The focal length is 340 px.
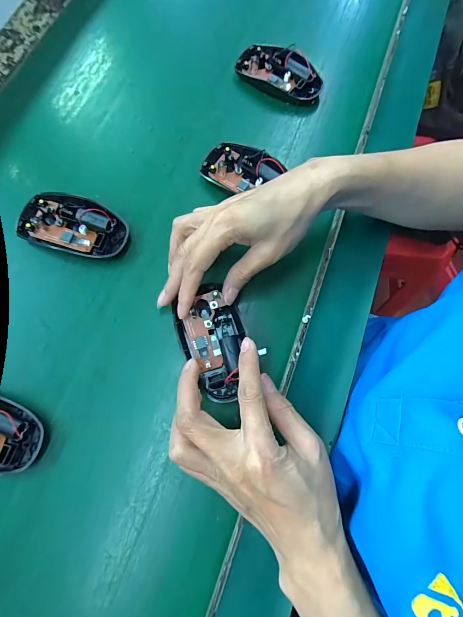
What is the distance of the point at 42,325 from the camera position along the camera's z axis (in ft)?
1.015

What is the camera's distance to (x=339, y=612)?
0.205m

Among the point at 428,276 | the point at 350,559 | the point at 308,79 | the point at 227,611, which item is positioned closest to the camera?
the point at 350,559

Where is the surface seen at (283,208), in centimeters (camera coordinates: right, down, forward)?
(3.9, -7.5, 25.4)

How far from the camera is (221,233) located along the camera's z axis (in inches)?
10.07

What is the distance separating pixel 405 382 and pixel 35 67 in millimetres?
504

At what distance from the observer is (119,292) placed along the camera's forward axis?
1.055 ft

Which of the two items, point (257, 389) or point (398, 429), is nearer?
point (398, 429)

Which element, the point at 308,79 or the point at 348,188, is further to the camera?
the point at 308,79

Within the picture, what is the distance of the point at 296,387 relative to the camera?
0.303 metres

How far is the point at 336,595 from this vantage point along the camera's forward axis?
20.7 cm

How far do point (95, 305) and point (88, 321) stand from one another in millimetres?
17

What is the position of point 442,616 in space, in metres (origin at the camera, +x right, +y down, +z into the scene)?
(0.090, 0.132, 0.143)

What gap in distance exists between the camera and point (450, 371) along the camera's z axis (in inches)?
7.08

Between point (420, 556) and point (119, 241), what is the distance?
1.051 feet

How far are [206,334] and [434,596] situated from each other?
0.699ft

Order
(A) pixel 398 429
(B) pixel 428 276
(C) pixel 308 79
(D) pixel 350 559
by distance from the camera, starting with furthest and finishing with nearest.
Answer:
1. (B) pixel 428 276
2. (C) pixel 308 79
3. (D) pixel 350 559
4. (A) pixel 398 429

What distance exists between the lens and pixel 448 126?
751 millimetres

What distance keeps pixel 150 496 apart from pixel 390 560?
18.0 centimetres

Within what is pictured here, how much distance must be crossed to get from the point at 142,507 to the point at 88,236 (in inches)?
9.71

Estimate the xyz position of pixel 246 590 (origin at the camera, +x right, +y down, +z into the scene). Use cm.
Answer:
(1.1, 21.4, 25.4)

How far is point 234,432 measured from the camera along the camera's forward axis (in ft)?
0.754

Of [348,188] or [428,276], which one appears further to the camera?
[428,276]
